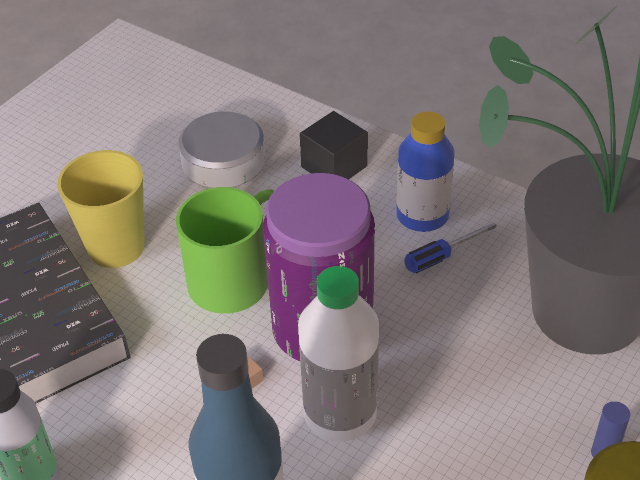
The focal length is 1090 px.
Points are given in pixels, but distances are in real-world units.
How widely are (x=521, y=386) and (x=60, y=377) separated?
383mm

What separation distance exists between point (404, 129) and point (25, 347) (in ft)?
4.366

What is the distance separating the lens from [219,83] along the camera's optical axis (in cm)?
119.2

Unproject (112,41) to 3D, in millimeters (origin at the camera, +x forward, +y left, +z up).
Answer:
(1250, 238, 228)

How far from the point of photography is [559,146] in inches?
82.22

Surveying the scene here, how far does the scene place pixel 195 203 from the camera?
95.4cm

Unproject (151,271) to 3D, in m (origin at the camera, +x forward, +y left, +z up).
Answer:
(1.004, 0.155, -0.029)

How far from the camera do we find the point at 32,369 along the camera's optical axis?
0.890m

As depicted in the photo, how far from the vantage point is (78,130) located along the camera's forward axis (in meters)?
1.143

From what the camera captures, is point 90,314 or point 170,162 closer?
point 90,314

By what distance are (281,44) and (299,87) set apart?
0.153m

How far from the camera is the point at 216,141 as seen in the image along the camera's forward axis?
42.24 inches

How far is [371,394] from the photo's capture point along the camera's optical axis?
847mm

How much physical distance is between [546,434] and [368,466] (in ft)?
0.479

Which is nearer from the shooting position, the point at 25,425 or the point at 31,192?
the point at 25,425

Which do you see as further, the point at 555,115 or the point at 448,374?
the point at 555,115

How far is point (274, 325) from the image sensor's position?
920 mm
